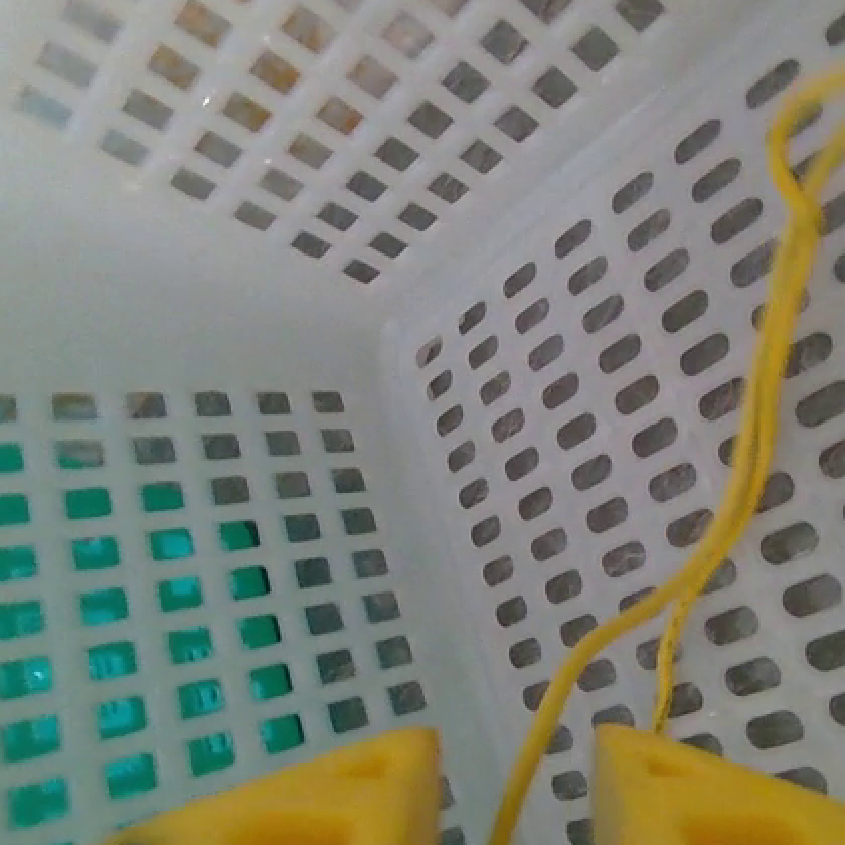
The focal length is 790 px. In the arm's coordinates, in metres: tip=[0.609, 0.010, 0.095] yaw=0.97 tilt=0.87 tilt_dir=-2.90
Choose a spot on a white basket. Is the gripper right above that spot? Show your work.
White basket: at (455, 447)
Where the gripper would land: (746, 685)
Error right in the picture ≈ -0.070 m
Error up in the picture ≈ 0.048 m
Picture right, in the arm's axes = (cos(yaw), sin(yaw)) = (cos(0.97), sin(0.97)) = (0.565, 0.825)
Picture up, in the arm's axes = (-sin(yaw), cos(yaw)) = (-0.825, 0.565)
Move = error right · picture right + error up · picture up = -0.070 · (0.565, 0.825) + 0.048 · (-0.825, 0.565) = (-0.079, -0.031) m
New position = tip + move = (0.609, 0.010) + (-0.079, -0.031) = (0.530, -0.021) m
Distance to move = √((-0.079)² + (-0.031)²) = 0.085 m
Lined up (within 0.02 m)? 0.085 ≥ 0.02, so no
